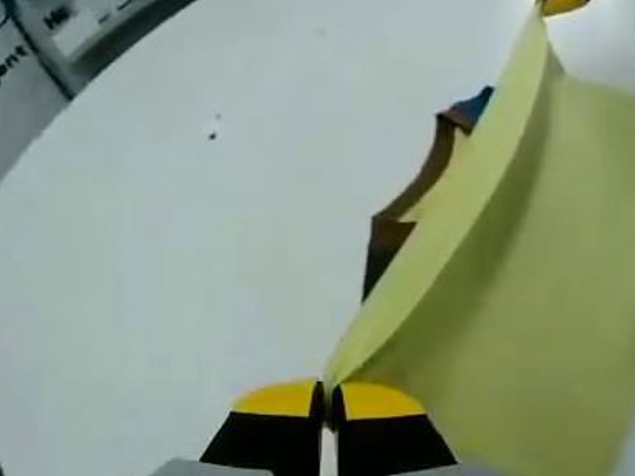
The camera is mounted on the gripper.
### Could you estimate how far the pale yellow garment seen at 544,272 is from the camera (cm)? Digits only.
17.9

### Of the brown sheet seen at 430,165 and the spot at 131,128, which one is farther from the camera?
spot at 131,128

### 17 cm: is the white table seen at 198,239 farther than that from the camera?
yes

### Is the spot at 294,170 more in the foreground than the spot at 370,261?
no

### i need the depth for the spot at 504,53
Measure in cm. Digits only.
32.4

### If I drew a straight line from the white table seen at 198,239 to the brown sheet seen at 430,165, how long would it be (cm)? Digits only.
20.2

